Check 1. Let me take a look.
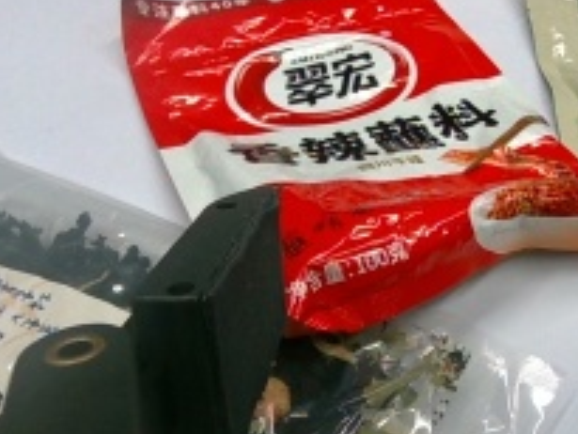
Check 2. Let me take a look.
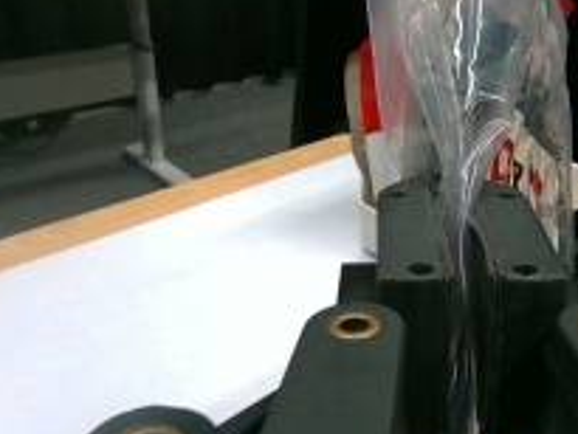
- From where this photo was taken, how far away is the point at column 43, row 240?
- around 0.558 m
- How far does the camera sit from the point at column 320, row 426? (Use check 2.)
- around 0.060 m
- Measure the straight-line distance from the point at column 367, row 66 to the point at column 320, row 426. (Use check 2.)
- around 0.393 m
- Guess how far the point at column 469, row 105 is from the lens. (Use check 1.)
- around 0.260 m
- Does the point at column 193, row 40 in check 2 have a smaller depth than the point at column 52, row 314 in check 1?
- no
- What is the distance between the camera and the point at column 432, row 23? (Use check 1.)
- around 0.310 m
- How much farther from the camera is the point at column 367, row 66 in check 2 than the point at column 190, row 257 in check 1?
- 0.339 m
